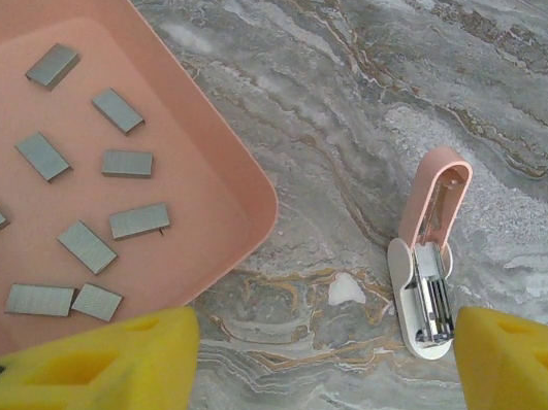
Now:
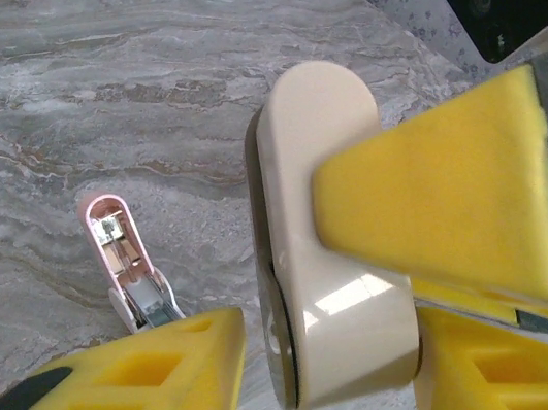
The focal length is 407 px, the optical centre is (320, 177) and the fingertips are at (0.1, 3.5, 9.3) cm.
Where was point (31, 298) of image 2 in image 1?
[326, 201]
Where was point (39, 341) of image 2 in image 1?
[321, 247]
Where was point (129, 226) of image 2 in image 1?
[458, 197]
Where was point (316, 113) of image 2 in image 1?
out of view
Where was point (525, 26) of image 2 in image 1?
out of view
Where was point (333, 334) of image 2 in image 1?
out of view
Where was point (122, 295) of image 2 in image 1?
[412, 253]
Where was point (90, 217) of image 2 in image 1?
[437, 176]
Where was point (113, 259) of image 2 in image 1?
[423, 217]
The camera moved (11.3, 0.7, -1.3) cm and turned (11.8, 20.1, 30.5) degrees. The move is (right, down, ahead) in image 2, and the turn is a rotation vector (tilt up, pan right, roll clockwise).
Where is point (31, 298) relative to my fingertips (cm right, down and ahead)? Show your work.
In image 1: (326, 201)
Lens distortion: small
Corrected for the turn = (326, 201) rotated by (-11.8, -20.1, -30.5) degrees = (219, 320)
Parallax in x = 219 − 31 = 188 px
Pixels from centre = 219 − 320 = -101 px
Depth = (focal length × move right − pixels from centre × move ahead) ÷ parallax = (407 × 11.3 − (-101) × (-1.3)) ÷ 188 = (4599.1 − 131.3) ÷ 188 = 4467.8 ÷ 188 = 23.8 cm
Right of the camera ≈ -17.2 cm
Down from the camera ≈ 7.2 cm
Offset = (right, down, depth) − fingertips = (-17.2, 7.2, 23.8) − (0.1, 3.5, 9.3) = (-17.3, 3.7, 14.5) cm
Between the fingers? no
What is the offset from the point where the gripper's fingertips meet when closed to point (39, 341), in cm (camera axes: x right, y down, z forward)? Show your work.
In image 1: (321, 247)
Lens distortion: small
Corrected for the turn = (321, 247) rotated by (-11.8, -20.1, -30.5) degrees = (239, 368)
Parallax in x = 239 − 39 = 200 px
Pixels from centre = 239 − 320 = -81 px
Depth = (focal length × move right − pixels from centre × move ahead) ÷ parallax = (407 × 11.3 − (-81) × (-1.3)) ÷ 200 = (4599.1 − 105.3) ÷ 200 = 4493.8 ÷ 200 = 22.5 cm
Right of the camera ≈ -15.8 cm
Down from the camera ≈ 9.2 cm
Offset = (right, down, depth) − fingertips = (-15.8, 9.2, 22.5) − (0.1, 3.5, 9.3) = (-15.9, 5.7, 13.2) cm
Between the fingers? no
